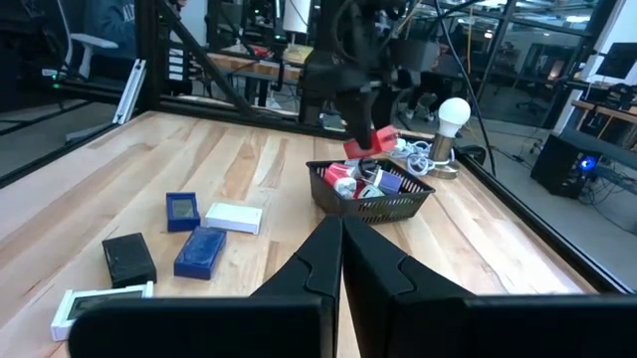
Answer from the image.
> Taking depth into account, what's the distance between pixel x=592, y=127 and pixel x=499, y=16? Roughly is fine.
1.66 m
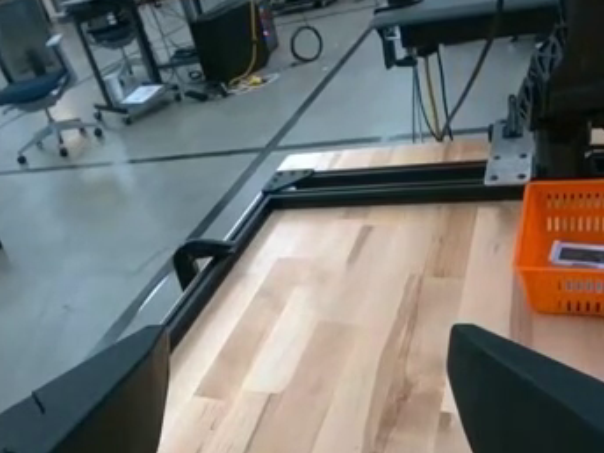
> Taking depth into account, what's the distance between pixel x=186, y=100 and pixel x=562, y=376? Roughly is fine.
5.16 m
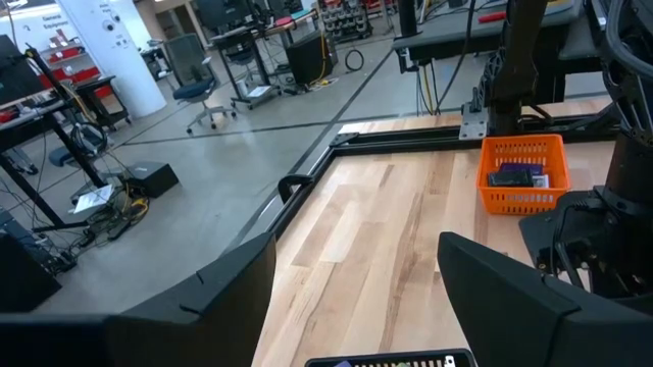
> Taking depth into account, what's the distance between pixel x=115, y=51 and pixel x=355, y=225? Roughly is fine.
5.66 m
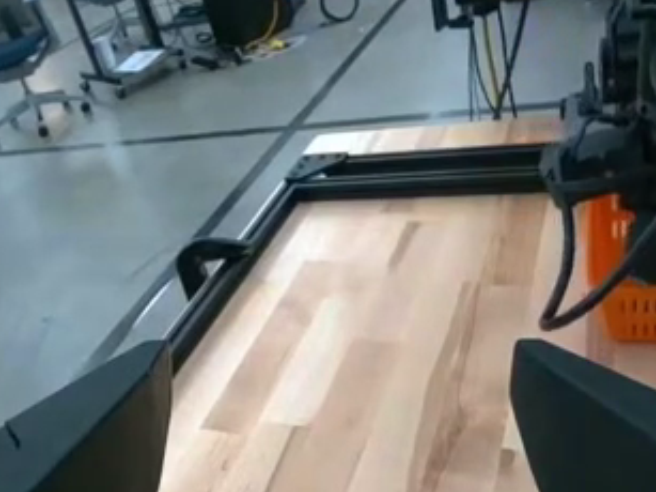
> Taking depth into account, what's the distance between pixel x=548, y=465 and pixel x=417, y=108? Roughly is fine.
3.39 m
